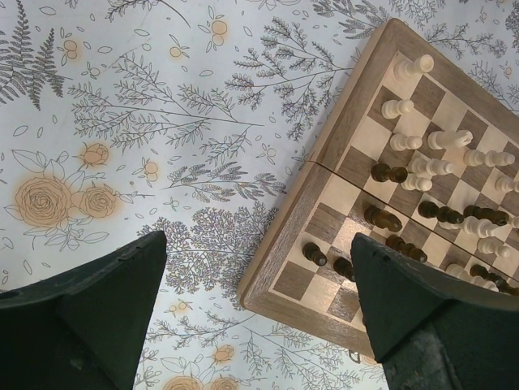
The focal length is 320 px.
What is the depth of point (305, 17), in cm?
27.8
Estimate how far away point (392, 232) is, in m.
0.305
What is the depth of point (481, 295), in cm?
7.6
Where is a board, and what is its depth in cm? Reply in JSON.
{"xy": [284, 288], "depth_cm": 28.8}
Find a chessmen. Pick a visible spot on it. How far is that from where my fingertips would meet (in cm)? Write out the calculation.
Where the fingertips would meet: pixel (256, 239), depth ≈ 14.9 cm
Chessmen: pixel (383, 174), depth ≈ 27.7 cm
Forward = object depth − fingertip depth = 27.7 − 14.9 = 12.8 cm
Right of the fingertips ≈ 10.9 cm
Down from the fingertips ≈ -4.0 cm
Straight-line distance = √(forward² + right² + down²) = √(12.8² + 10.9² + (-4.0)²) = 17.3 cm
